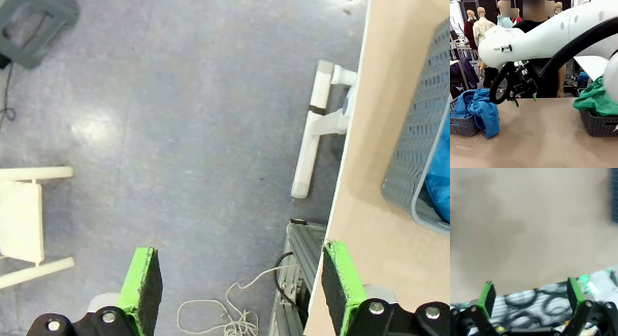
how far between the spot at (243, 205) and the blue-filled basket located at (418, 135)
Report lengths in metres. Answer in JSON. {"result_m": 0.99}
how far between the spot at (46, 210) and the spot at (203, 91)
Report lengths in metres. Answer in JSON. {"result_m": 0.80}
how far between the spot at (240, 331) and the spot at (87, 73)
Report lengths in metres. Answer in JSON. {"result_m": 1.17}
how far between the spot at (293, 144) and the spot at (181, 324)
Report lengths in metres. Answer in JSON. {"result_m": 0.83}
